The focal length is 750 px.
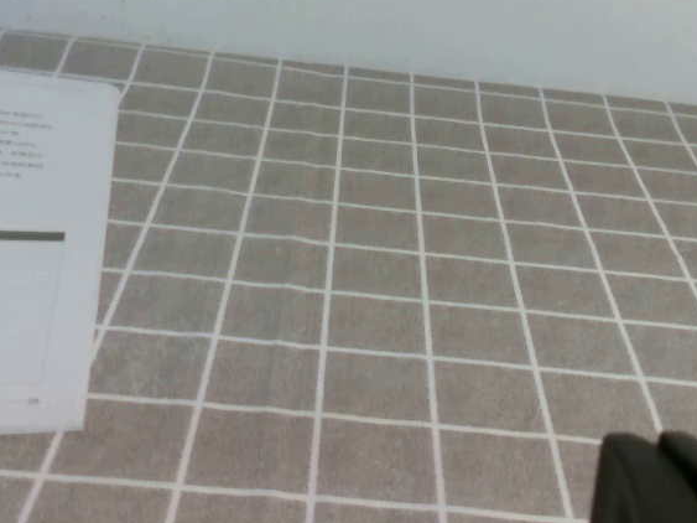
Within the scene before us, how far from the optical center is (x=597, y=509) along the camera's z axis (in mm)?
116

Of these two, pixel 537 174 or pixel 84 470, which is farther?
pixel 537 174

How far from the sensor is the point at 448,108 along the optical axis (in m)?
0.54

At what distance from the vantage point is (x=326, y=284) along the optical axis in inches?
14.77

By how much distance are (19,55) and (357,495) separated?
1.310ft

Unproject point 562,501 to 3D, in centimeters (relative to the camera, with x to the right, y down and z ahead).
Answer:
(8.4, 9.4, 29.2)

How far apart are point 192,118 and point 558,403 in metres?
0.29

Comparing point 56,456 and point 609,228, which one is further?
point 609,228

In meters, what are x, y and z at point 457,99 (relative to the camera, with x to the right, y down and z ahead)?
(0.079, -0.118, 0.553)

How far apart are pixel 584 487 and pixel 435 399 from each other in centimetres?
6.9

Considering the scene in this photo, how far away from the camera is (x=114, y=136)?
0.46 metres

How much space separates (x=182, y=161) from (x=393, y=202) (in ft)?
0.41

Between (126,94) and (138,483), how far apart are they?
0.985 feet

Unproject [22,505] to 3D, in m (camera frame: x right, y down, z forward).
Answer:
(-0.114, 0.085, 0.263)

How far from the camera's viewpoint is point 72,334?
0.33 meters

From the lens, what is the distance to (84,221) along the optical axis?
38.9 centimetres

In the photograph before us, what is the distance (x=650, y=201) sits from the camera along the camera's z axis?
475mm

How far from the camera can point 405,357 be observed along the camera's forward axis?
342 mm

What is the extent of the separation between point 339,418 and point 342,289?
0.08 m

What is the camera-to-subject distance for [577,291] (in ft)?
1.30

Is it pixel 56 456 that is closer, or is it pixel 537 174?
pixel 56 456
